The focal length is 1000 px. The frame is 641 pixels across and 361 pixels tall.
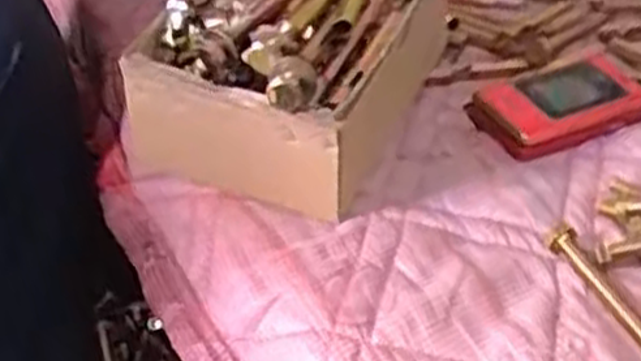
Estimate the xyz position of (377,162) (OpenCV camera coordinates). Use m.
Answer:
(0.033, -0.011, 0.583)

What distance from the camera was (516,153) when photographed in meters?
0.60

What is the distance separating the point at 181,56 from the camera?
0.56m

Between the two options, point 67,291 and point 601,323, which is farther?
point 67,291

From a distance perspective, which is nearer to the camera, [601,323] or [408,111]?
[601,323]

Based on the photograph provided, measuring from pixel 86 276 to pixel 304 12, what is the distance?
26.2cm

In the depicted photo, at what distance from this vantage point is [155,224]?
1.917ft

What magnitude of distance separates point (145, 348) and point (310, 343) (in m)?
0.55

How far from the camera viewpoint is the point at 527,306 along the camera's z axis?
496 millimetres

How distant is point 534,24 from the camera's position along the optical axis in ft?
2.31

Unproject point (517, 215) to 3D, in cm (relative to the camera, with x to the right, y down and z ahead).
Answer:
(10.8, 1.9, 55.0)

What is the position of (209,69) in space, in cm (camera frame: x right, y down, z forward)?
(-6.0, -6.0, 54.6)

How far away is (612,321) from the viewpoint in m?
0.50

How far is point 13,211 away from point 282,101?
0.24 meters

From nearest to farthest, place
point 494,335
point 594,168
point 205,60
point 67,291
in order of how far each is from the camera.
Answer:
point 494,335, point 205,60, point 594,168, point 67,291

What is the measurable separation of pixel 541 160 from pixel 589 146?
0.04 m

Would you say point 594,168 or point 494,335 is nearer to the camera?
point 494,335

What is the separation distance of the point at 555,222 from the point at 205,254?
0.631ft

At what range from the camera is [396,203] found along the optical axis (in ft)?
1.84

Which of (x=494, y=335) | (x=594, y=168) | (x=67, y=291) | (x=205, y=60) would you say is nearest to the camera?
(x=494, y=335)

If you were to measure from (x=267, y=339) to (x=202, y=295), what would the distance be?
0.06 m

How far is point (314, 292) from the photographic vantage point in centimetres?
49.4

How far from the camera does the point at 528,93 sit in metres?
0.63
